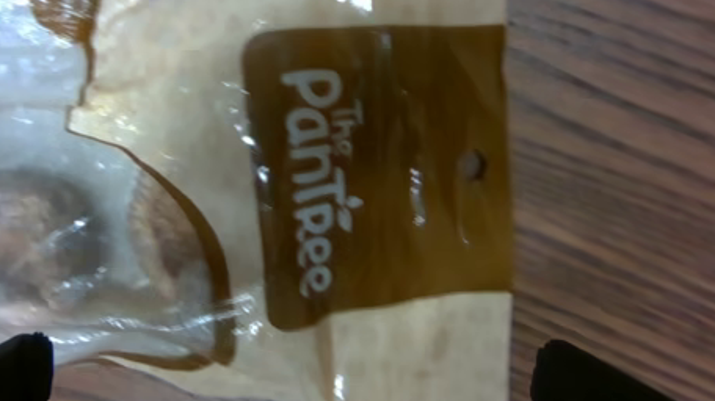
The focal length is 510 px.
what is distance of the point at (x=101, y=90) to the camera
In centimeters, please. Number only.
11.6
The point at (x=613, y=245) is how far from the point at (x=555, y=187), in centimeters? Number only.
2.1
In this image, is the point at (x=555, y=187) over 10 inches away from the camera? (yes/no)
No.
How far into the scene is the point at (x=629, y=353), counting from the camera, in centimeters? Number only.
14.5
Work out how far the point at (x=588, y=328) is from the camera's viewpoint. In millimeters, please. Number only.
145
